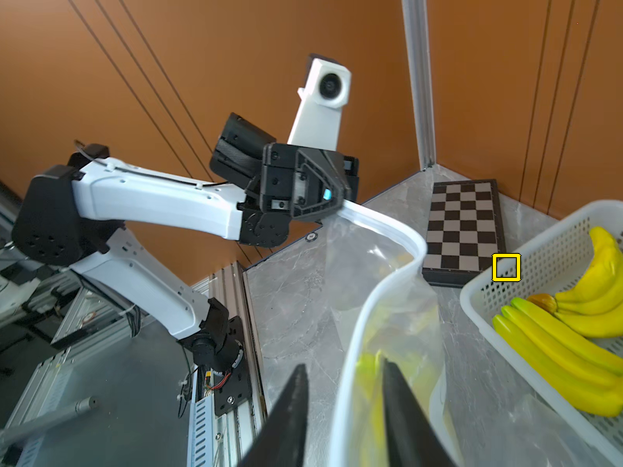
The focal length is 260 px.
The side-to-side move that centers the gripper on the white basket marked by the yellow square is 26.3 centimetres to the right.
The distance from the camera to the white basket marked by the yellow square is 43.3 centimetres.
